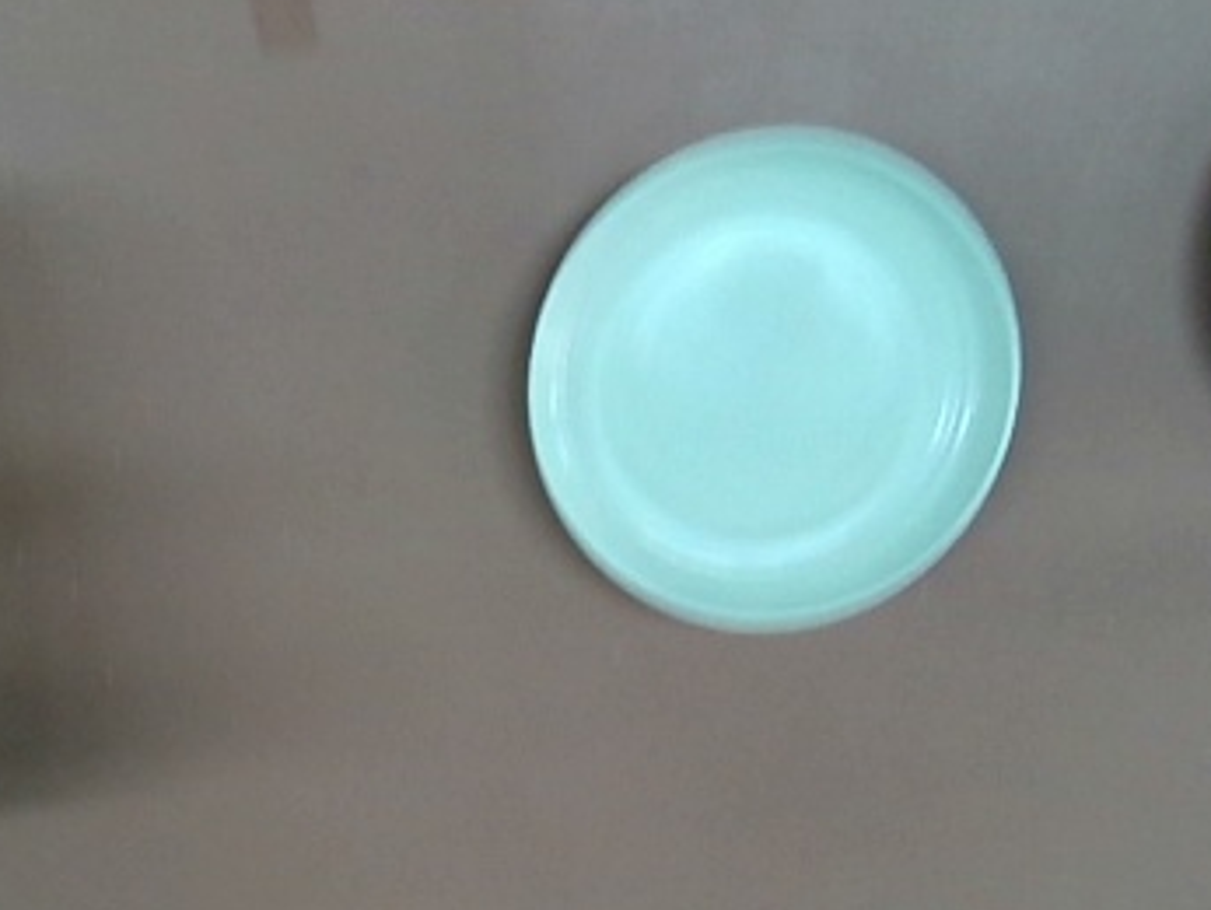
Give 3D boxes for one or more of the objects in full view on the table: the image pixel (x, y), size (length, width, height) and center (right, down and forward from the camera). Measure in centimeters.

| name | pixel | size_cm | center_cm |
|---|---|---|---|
| mint green plate | [775, 376] | [20.0, 19.6, 1.7] | [6.7, -2.8, 57.6] |

